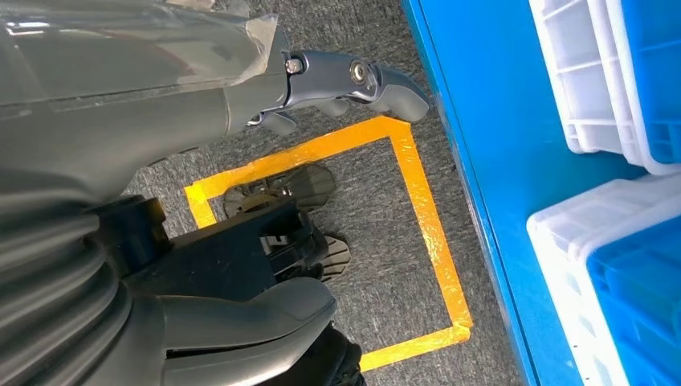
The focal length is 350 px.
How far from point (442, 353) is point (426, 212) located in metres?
0.298

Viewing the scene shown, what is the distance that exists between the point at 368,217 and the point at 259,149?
0.770 feet

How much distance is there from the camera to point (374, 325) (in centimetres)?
68.5

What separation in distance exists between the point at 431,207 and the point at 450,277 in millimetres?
146

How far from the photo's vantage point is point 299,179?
62.4 centimetres

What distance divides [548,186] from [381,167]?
0.277m

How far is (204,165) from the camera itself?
2.100 ft

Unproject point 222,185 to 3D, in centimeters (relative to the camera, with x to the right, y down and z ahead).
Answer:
(-22.3, -2.0, 64.4)

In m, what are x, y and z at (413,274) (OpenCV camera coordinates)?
(0.136, 0.150, 0.663)

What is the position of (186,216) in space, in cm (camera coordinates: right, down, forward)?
(-29.6, 3.9, 65.8)

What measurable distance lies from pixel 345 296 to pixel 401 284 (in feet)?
0.360

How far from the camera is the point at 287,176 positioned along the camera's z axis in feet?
2.064

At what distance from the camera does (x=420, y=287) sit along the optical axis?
0.669 metres

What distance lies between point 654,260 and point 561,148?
0.590 feet

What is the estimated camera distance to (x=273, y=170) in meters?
0.637

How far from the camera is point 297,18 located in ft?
1.901

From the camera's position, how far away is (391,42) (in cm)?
58.6

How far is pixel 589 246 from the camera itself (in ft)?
0.967
